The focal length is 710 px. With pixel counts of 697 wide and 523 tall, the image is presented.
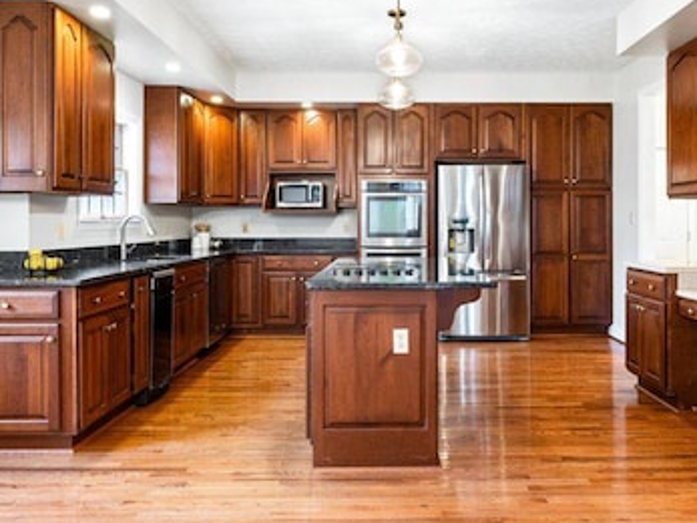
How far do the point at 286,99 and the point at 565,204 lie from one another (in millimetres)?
2890

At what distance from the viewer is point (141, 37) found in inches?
176

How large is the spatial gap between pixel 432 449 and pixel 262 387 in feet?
6.37

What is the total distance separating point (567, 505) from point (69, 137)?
3.18m

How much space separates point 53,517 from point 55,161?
186 cm

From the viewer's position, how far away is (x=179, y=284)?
525 cm

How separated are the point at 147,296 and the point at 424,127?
3394 mm

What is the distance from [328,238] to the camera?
757 cm

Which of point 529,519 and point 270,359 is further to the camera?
point 270,359

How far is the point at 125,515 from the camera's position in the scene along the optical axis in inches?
115

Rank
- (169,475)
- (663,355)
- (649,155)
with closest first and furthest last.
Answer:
(169,475) → (663,355) → (649,155)

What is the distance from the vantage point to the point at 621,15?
4679mm

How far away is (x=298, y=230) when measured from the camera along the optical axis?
7.61 metres

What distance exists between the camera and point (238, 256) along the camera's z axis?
708 cm

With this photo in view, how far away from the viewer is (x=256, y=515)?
2880 mm

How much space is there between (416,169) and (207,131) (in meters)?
2.02

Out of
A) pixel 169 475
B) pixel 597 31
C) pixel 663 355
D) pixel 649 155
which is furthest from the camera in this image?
pixel 649 155

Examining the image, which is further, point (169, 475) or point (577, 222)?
point (577, 222)

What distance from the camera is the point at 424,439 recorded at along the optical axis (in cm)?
335

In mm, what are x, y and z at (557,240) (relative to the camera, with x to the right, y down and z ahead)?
(2031, -208, 6778)

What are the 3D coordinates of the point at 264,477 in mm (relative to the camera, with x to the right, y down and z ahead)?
(-370, 963, 3296)

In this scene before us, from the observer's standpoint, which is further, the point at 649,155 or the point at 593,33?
the point at 649,155

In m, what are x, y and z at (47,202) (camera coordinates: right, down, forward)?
(-1.84, -0.37, 4.51)
